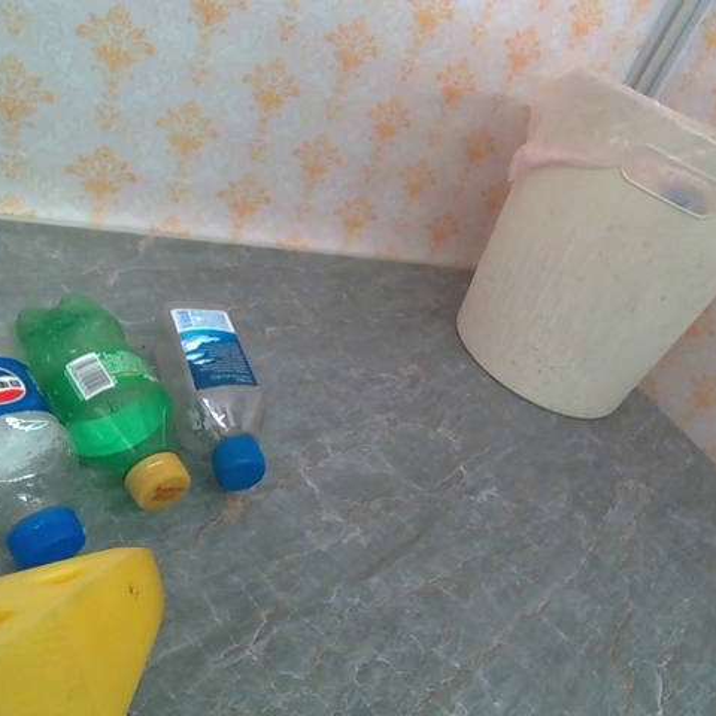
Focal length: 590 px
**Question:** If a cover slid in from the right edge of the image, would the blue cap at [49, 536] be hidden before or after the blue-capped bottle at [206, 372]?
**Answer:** After

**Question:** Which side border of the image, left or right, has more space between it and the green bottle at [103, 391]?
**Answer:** Right

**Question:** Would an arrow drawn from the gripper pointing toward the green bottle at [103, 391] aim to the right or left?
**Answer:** Left

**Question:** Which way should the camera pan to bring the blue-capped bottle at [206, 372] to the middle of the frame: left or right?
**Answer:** Left

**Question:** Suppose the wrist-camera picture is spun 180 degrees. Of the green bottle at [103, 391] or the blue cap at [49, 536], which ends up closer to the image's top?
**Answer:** The blue cap

